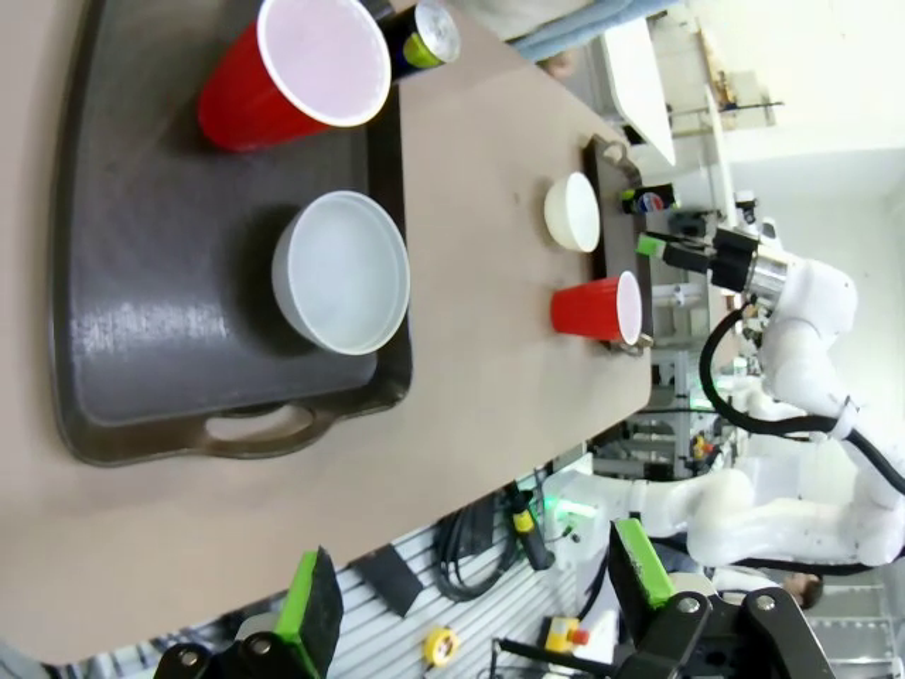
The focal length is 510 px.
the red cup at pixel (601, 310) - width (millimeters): 76
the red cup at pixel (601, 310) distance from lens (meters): 0.629
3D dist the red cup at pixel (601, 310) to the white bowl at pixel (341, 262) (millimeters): 372
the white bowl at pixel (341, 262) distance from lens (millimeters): 387
